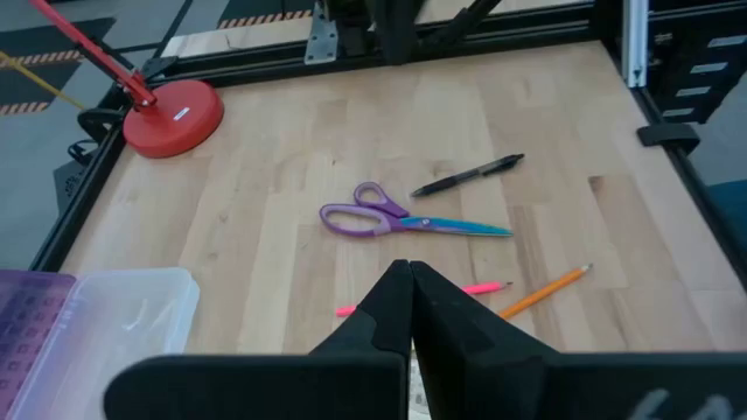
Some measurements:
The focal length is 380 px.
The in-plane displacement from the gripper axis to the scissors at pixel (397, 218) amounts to 12 millimetres right and 92 millimetres down.
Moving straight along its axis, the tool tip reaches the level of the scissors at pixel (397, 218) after 291 millimetres.
